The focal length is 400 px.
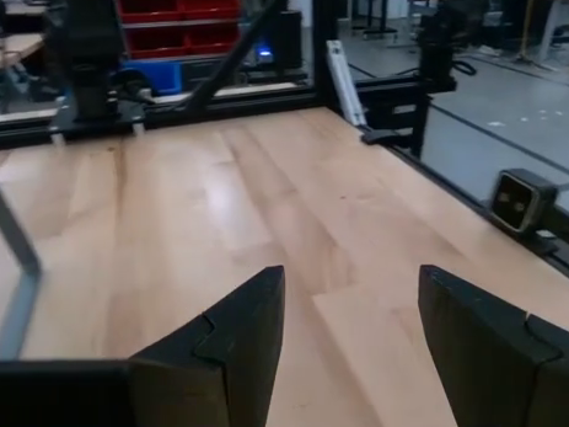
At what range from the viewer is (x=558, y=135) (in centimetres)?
260.5

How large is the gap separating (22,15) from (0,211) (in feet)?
7.62

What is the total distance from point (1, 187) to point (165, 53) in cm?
393.4

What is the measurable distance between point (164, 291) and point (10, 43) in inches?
75.42

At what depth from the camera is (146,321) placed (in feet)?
0.95

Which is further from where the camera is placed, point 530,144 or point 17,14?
point 530,144

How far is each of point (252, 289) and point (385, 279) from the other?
23.7cm

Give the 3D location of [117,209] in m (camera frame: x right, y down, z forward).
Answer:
(-0.171, -0.004, 0.425)

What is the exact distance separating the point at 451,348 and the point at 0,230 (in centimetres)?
35.5

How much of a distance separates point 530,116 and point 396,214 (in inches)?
127.41

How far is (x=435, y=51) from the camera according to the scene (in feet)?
2.34

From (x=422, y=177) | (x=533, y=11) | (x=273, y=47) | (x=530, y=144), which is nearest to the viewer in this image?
(x=422, y=177)

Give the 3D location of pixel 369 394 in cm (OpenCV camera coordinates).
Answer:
(5.0, 10.5, 22.6)

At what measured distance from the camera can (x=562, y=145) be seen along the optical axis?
8.086 ft

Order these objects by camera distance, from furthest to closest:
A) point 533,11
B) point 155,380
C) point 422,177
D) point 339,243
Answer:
point 533,11
point 422,177
point 339,243
point 155,380

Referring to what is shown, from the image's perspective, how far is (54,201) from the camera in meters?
0.45

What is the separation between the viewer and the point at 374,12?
4.99m

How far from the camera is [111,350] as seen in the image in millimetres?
269

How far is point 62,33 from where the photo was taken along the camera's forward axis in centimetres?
52.3

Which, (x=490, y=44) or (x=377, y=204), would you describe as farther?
(x=490, y=44)

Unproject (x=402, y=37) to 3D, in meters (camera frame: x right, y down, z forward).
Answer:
(1.494, -2.219, 4.914)

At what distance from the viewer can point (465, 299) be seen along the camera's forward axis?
3.07 inches

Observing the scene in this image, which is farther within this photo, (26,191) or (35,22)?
(35,22)
